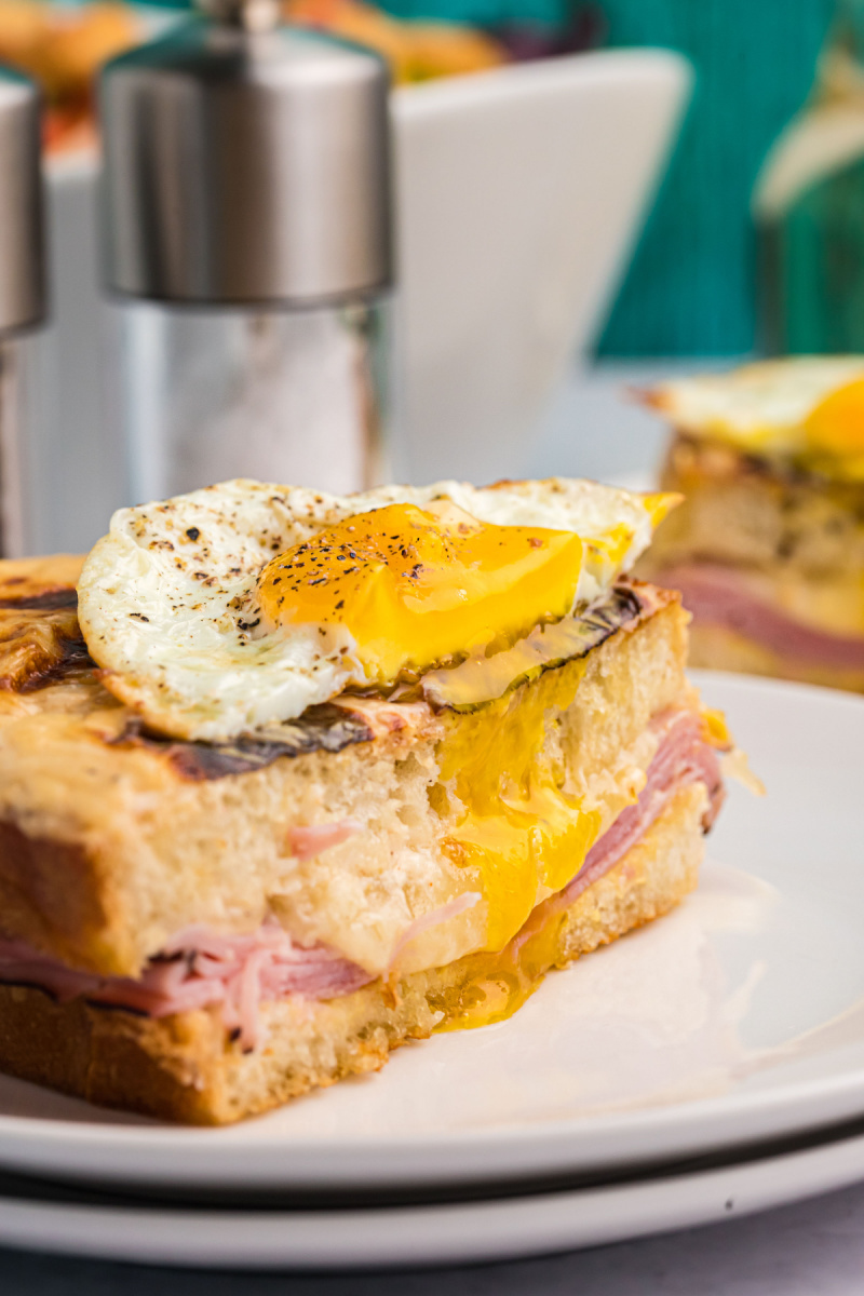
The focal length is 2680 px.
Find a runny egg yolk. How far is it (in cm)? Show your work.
Pixel: (423, 583)
Edges: (258, 591), (579, 576)
Apparent span = sqrt((579 - 258)^2 + (591 - 576)^2) = 321 px
Real span ≈ 4.4 cm
Distance = focal length * real span / apparent span = 2680 * 4.4 / 321 = 36.7 cm
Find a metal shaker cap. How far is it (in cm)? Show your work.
Pixel: (245, 163)
Edges: (116, 59), (388, 278)
Apparent span = sqrt((388 - 116)^2 + (278 - 59)^2) = 349 px
Real span ≈ 7.0 cm
Distance = focal length * real span / apparent span = 2680 * 7.0 / 349 = 53.8 cm
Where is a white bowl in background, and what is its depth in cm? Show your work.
Pixel: (462, 273)
Edges: (27, 449), (670, 144)
Apparent span = sqrt((670 - 27)^2 + (449 - 144)^2) = 712 px
Real span ≈ 17.3 cm
Distance = focal length * real span / apparent span = 2680 * 17.3 / 712 = 65.1 cm
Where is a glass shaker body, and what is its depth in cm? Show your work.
Pixel: (253, 395)
Edges: (118, 395), (388, 395)
Apparent span = 388 - 118 = 270 px
Real span ≈ 5.6 cm
Distance = focal length * real span / apparent span = 2680 * 5.6 / 270 = 55.6 cm
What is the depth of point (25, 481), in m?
0.554
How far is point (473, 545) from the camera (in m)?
0.371
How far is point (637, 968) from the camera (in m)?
0.378
